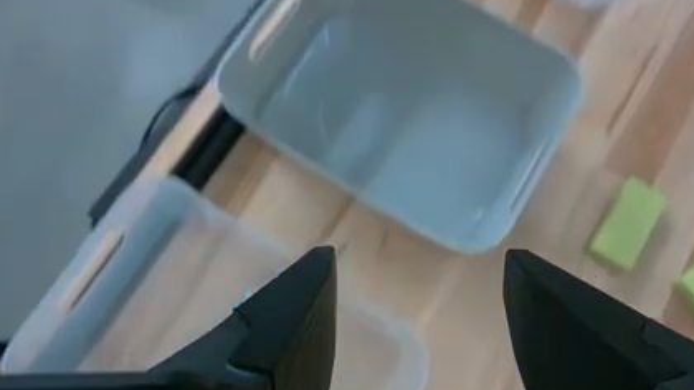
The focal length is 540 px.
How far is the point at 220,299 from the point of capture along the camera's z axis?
366 mm

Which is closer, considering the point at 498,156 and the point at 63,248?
the point at 498,156

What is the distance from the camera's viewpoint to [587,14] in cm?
39.4

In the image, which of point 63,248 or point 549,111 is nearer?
point 549,111

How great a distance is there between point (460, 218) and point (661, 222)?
0.470ft

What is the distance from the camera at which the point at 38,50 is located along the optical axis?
1.36m

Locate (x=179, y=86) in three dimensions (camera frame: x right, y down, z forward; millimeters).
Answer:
(-405, -263, 1325)

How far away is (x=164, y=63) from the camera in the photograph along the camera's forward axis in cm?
134.0

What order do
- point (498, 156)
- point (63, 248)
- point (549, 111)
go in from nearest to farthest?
point (549, 111), point (498, 156), point (63, 248)

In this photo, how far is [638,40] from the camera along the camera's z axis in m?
0.40

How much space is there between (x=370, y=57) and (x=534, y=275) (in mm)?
329

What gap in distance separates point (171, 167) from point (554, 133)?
9.94 inches

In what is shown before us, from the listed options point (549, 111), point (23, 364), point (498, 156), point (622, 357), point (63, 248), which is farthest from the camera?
point (63, 248)

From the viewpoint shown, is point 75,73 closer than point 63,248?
No

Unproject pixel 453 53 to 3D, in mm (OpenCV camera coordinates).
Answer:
(76, -100, 372)

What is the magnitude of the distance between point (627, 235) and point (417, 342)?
159 mm

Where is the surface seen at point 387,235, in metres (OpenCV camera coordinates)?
(0.028, 0.028, 0.369)

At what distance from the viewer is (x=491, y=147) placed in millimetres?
375

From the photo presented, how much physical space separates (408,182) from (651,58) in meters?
0.21

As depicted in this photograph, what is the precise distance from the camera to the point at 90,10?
1382mm

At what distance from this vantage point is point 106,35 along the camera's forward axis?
1.36 meters

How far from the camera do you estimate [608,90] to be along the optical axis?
38.7 centimetres
